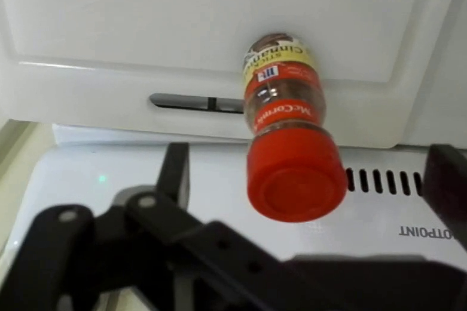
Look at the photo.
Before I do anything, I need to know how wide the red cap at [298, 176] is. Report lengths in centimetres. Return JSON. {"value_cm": 4.1}
